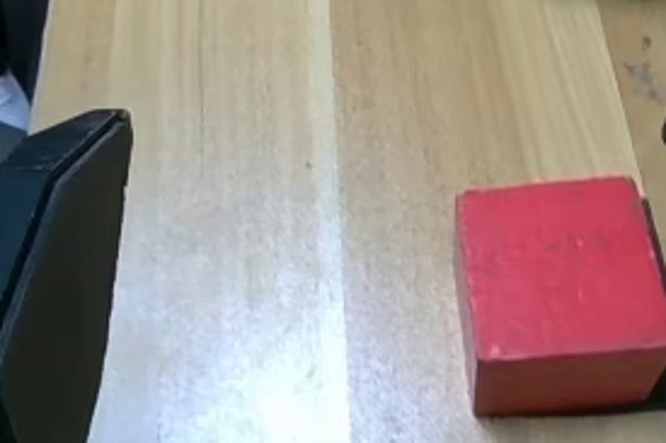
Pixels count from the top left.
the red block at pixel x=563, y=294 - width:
42mm
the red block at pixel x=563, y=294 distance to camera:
194mm
